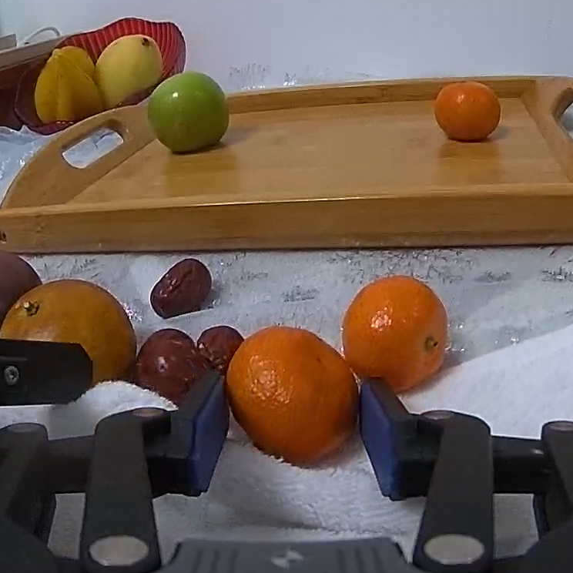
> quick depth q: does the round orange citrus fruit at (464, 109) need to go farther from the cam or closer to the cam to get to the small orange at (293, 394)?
closer
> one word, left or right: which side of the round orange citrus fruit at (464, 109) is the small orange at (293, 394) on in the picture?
left
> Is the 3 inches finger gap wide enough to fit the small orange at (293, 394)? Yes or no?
Yes
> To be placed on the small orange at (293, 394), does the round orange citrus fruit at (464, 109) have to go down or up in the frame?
down
